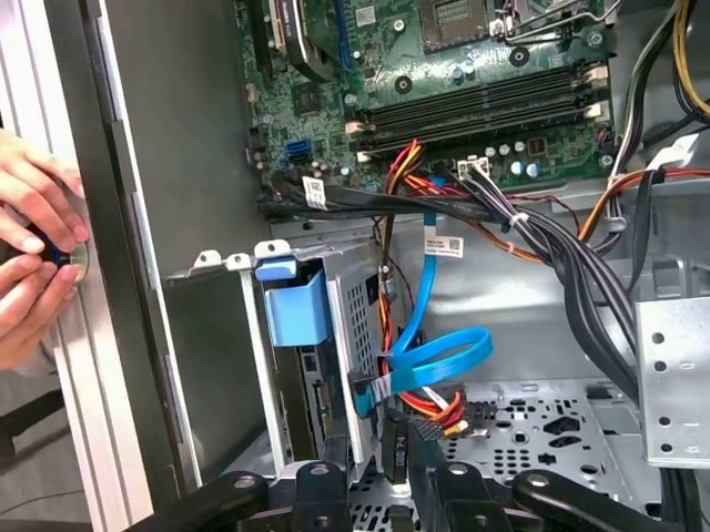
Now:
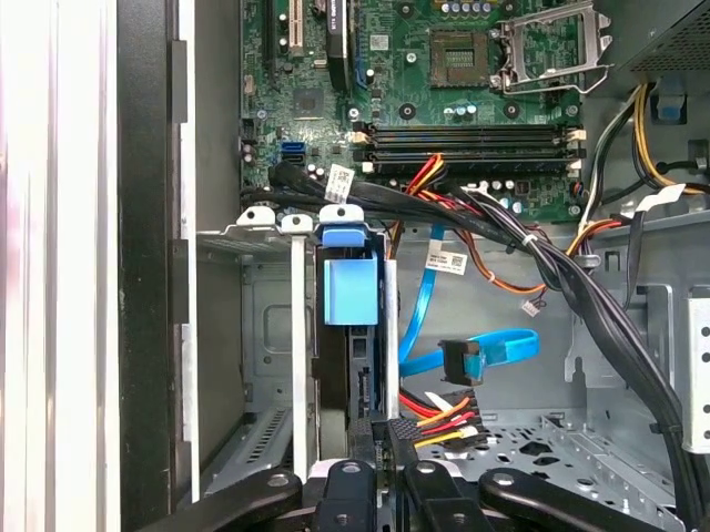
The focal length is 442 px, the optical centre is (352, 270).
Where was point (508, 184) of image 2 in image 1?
[518, 146]
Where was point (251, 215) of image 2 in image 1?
[203, 259]
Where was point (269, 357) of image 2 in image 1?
hidden
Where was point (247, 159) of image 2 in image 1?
[259, 166]
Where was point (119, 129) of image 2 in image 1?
[88, 208]
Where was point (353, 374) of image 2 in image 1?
[308, 385]
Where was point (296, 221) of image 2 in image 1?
[238, 259]
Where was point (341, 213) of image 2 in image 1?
[271, 248]
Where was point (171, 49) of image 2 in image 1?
[111, 132]
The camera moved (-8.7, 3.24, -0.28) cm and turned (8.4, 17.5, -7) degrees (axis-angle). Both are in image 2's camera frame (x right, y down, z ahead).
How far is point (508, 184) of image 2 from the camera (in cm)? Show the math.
Match in image 1: (518, 146)
Lens distortion: small
With the camera's turn undone = (518, 146) rotated by (-8.4, -17.5, 7) degrees = (382, 231)
Parallax in x = 382 - 508 = -126 px
Pixels from centre = 382 - 352 = 30 px
Depth = (focal length * move right - pixels from centre * move ahead) / parallax = (442 * (-8.7) - 30 * (-0.28)) / (-126) = (-3845.4 - (-8.4)) / (-126) = -3837 / (-126) = 30.5 cm
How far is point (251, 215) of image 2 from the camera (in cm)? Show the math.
Match in image 1: (203, 259)
Lens distortion: small
With the camera's turn undone = (203, 259) rotated by (-8.4, -17.5, 7) degrees = (27, 297)
Parallax in x = 27 - 251 = -224 px
Pixels from centre = 27 - 352 = -325 px
Depth = (focal length * move right - pixels from centre * move ahead) / parallax = (442 * (-8.7) - (-325) * (-0.28)) / (-224) = (-3845.4 - 91) / (-224) = -3936.4 / (-224) = 17.6 cm
